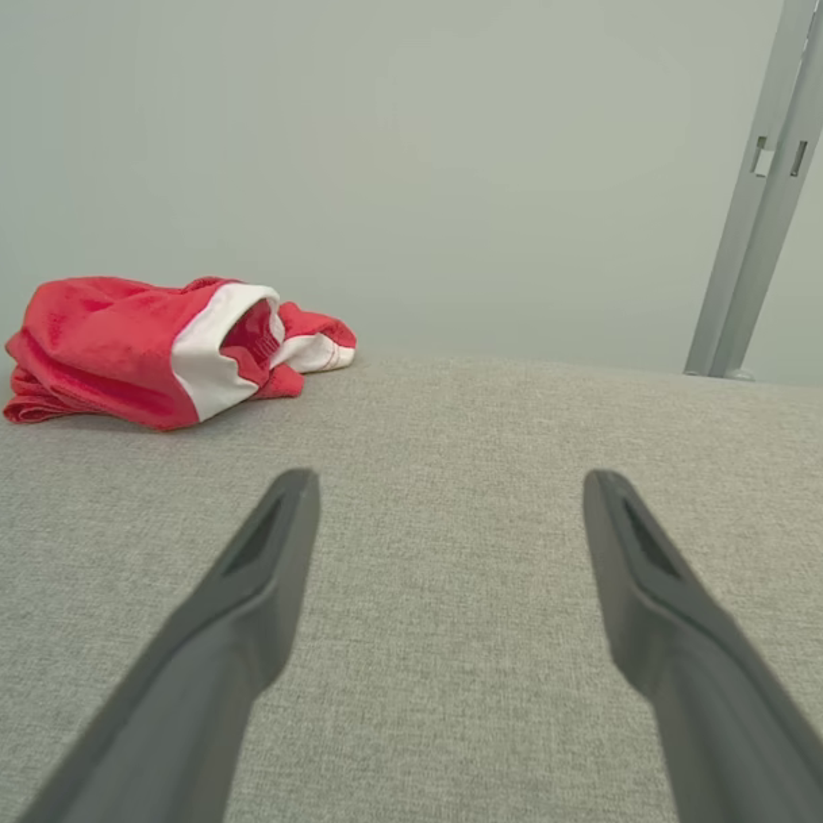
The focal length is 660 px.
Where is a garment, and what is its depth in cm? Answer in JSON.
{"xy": [139, 352], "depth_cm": 30.8}
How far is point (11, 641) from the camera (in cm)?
22.0
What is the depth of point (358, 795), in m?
0.186
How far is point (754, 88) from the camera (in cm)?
59.8
